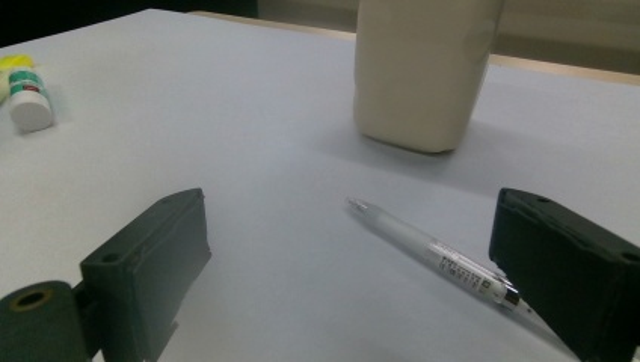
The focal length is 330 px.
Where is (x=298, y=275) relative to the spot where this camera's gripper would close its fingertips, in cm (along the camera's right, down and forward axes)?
(-1.9, 3.9, 4.6)

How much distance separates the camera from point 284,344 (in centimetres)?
13.4

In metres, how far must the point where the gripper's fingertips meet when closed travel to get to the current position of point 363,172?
0.11

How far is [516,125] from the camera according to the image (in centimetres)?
25.7

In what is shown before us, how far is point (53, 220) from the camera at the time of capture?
19.0 centimetres

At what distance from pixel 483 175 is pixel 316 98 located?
0.16 metres

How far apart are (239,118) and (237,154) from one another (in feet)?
0.18

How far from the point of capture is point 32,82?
0.956 ft

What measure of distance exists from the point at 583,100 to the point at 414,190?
20.9cm

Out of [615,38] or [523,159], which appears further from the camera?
[615,38]

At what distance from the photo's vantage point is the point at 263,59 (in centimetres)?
38.0

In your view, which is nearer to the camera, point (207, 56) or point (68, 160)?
point (68, 160)

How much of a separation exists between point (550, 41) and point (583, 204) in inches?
54.18

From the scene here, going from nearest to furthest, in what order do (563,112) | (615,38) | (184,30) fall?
(563,112)
(184,30)
(615,38)

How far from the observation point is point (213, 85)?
329 millimetres

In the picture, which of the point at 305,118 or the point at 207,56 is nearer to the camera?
the point at 305,118

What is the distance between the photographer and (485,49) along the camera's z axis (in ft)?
0.62

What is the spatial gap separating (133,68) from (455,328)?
0.40 m

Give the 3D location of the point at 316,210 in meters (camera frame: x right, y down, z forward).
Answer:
(-0.002, 0.017, 0.192)

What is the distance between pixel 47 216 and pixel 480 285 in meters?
0.24

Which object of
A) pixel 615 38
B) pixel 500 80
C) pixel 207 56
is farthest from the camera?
pixel 615 38

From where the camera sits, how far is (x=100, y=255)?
6.1 centimetres

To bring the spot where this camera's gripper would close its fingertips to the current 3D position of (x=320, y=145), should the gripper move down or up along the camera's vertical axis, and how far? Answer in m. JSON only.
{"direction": "up", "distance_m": 0.032}

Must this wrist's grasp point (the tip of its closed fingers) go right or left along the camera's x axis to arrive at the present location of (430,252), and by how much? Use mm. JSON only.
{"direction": "right", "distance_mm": 46}

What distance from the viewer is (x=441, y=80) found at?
0.20m

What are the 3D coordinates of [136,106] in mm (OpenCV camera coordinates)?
(-167, -68, 298)

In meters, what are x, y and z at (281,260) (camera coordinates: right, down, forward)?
(-0.019, 0.040, 0.165)
